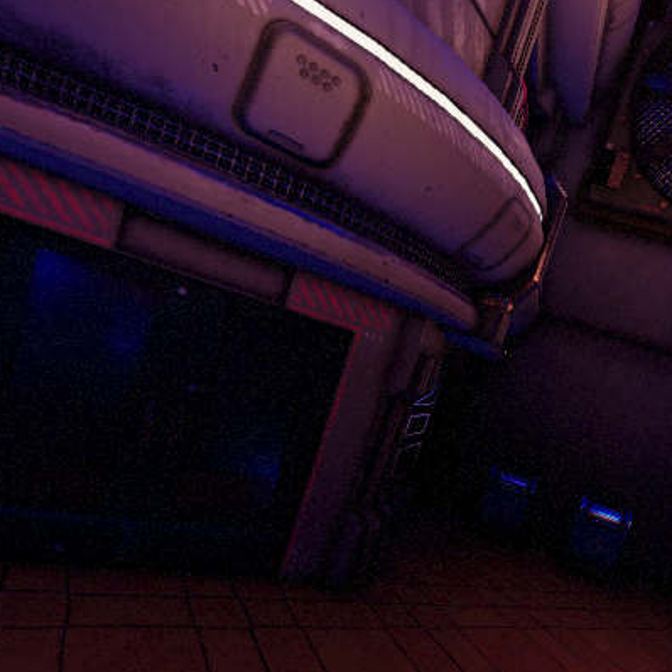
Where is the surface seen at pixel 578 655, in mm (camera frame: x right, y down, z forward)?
(2628, 3473, 5202)

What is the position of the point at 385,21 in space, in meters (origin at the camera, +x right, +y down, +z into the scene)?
(0.33, -1.83, 3.43)

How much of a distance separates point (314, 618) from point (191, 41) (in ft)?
14.4

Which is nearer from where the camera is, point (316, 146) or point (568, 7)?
point (316, 146)

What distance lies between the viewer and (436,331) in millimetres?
5800

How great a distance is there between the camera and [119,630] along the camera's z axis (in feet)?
12.8

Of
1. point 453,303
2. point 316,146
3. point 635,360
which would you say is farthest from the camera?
point 635,360

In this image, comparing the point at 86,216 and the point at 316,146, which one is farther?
the point at 86,216

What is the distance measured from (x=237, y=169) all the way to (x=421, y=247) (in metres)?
1.55

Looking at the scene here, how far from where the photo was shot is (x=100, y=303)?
14.9 feet

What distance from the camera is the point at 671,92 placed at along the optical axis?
9.01 m

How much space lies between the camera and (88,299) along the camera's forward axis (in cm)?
453

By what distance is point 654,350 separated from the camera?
930cm

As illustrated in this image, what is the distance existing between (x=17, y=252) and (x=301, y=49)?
2.54 meters

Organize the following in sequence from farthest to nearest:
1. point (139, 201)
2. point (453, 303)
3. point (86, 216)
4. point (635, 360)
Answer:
point (635, 360) > point (453, 303) > point (86, 216) > point (139, 201)

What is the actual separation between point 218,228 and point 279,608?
3.27m

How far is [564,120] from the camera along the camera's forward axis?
10.3 meters

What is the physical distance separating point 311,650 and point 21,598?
84.8 inches

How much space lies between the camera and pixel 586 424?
9523 millimetres

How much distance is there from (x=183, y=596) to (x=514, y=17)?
6162 millimetres

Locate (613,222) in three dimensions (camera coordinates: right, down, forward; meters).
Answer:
(5.07, -2.04, 9.53)

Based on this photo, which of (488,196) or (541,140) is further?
(541,140)

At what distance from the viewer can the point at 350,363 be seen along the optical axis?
5236 millimetres
